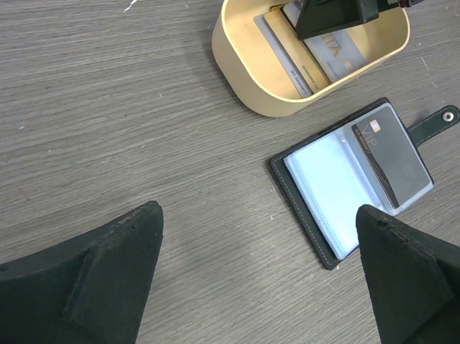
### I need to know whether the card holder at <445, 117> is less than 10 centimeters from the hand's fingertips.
No

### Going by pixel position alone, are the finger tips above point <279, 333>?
Yes.

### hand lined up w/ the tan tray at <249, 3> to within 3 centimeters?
Yes

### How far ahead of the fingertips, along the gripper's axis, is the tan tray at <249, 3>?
The fingertips would draw even with the tan tray at <249, 3> after a forward move of 20.1 centimeters.

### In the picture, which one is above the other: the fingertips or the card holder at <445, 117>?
The card holder at <445, 117> appears above the fingertips in the picture.

